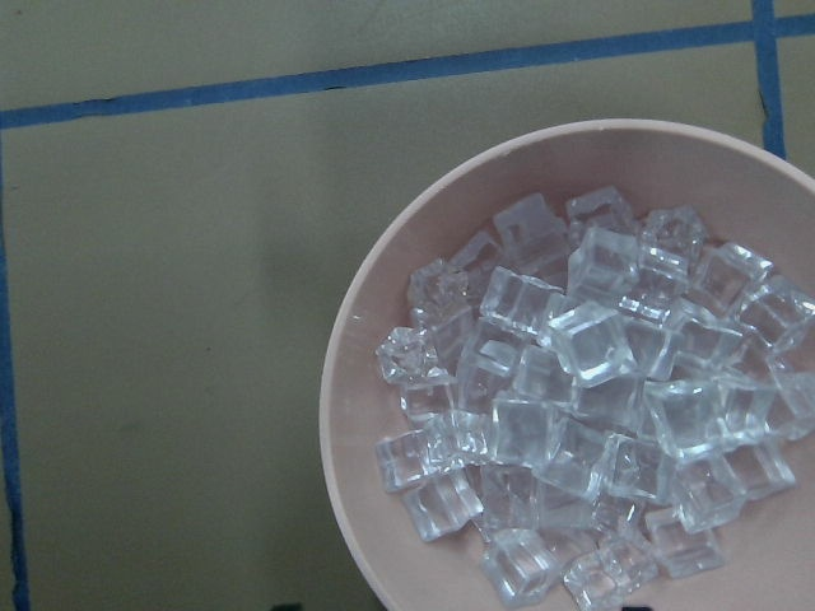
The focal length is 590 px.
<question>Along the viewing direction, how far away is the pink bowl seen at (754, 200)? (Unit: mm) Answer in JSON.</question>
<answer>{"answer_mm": 211}</answer>
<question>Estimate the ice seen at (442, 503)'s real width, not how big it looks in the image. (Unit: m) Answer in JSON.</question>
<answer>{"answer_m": 0.027}</answer>
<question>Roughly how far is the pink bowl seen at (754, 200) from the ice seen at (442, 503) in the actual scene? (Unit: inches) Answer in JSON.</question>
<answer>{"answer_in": 6.5}</answer>
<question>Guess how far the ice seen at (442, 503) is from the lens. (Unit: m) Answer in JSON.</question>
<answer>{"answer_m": 0.244}</answer>
